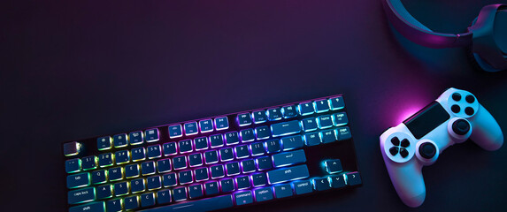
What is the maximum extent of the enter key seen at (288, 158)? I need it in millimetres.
41 millimetres end to end.
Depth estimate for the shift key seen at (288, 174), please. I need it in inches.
Estimated at 24.3 inches.
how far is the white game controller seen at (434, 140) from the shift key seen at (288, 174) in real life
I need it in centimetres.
Just about 18.7 centimetres.
